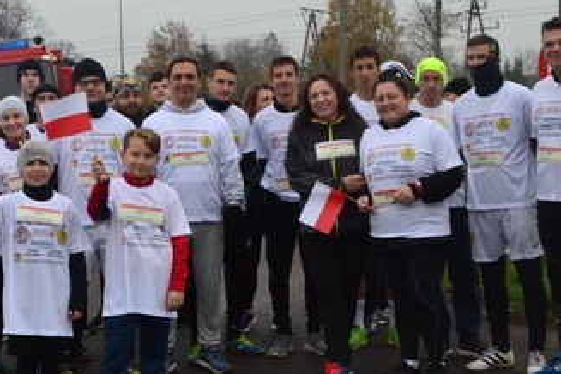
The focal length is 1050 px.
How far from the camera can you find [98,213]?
20.1 feet

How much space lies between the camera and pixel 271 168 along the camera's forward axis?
8108 mm

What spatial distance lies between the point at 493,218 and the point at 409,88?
3.50 ft

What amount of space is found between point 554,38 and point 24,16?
6700 cm

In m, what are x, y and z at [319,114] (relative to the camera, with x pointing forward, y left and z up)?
(7.19, -0.26, 0.49)

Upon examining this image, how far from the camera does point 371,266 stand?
901 centimetres

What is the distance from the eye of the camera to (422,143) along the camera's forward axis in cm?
684

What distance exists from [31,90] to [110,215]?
374 centimetres

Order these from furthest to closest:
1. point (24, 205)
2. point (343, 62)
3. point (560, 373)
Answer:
1. point (343, 62)
2. point (560, 373)
3. point (24, 205)

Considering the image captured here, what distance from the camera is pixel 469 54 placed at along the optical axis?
759 cm

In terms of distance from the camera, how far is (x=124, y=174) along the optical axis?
624cm

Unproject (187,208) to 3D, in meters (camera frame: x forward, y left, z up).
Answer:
(7.29, 0.64, -0.15)

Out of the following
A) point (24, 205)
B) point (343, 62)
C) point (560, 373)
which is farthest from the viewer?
point (343, 62)

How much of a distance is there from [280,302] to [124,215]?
7.49 feet

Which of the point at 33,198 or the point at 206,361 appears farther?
the point at 206,361

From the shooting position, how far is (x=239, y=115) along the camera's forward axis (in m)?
8.05

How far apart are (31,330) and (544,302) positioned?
136 inches

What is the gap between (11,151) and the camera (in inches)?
288

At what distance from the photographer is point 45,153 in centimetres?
594

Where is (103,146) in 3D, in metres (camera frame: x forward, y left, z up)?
(7.46, 1.26, 0.29)

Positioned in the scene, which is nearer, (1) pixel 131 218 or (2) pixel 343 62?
(1) pixel 131 218

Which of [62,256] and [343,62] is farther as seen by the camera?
[343,62]

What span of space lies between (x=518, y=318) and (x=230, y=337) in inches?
98.4
